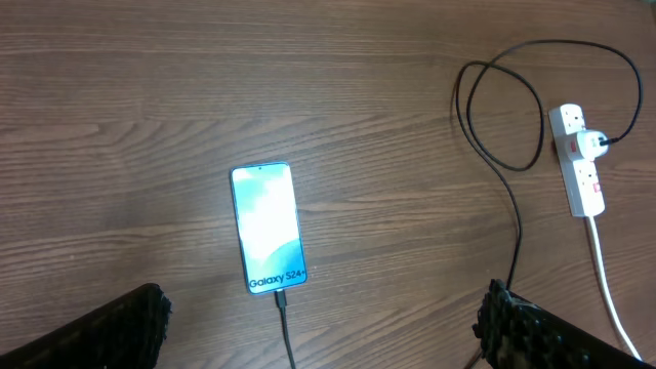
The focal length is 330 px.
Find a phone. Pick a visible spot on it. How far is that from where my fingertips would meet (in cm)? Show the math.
Where the fingertips would meet: at (325, 303), depth ~ 9.5 cm
Phone: at (262, 188), depth ~ 42.3 cm
Forward = object depth - fingertip depth = 42.3 - 9.5 = 32.8 cm
Right of the fingertips ~ -8.3 cm
Down from the fingertips ~ -3.0 cm
Total distance = sqrt(forward**2 + right**2 + down**2) = sqrt(32.8**2 + (-8.3)**2 + (-3.0)**2) = 34.0 cm
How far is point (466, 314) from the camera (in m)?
0.508
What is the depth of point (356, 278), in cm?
45.7
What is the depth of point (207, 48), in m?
0.433
